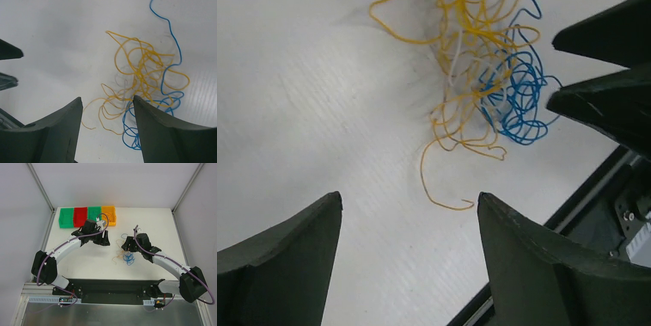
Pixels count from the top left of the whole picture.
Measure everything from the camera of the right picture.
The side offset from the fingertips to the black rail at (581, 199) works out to 212 mm to the right.
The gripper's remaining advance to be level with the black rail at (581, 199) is 146 mm.
